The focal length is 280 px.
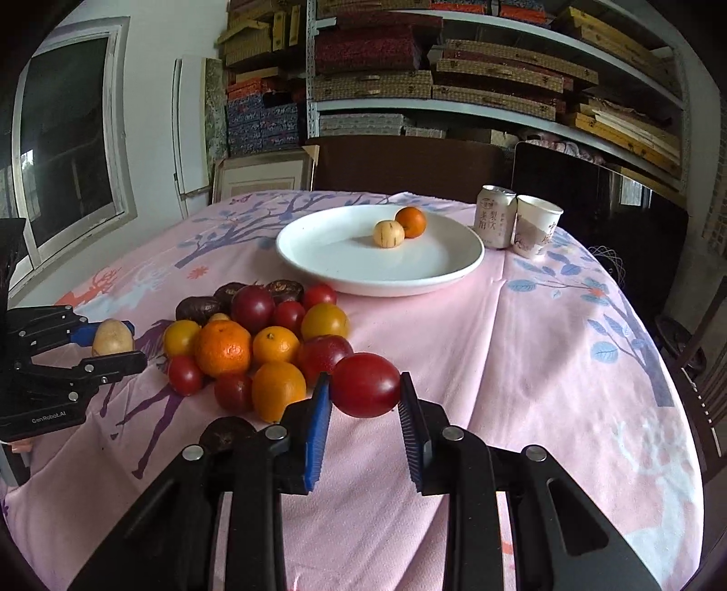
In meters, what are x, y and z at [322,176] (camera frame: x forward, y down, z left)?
(1.199, -0.628, 0.202)

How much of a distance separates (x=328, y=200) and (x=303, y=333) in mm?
448

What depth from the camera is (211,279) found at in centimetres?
31.7

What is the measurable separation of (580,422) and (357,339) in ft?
0.634

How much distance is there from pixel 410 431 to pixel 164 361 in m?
0.232

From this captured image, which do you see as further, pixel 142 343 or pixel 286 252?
pixel 286 252

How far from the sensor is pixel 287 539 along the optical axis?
10.3cm

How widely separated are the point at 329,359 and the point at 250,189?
1396mm

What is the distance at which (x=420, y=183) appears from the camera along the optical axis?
1.086 m

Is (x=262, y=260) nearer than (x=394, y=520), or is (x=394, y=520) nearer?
(x=394, y=520)

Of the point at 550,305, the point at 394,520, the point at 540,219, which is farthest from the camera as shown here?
the point at 540,219

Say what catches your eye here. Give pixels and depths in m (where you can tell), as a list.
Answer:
- white plate (432, 273)
- paper cup (537, 226): 0.328 m
- pale fruit (389, 233): 0.351 m
- red tomato (366, 384): 0.105 m
- drink can (495, 216): 0.363 m

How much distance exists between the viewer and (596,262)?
34.4 centimetres

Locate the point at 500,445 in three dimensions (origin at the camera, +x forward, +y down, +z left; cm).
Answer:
(14.5, 8.4, -8.4)

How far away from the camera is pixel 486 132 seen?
3.076 ft

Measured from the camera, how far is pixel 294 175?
3.875ft

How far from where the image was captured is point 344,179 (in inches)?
46.43

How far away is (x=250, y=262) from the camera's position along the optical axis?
345mm
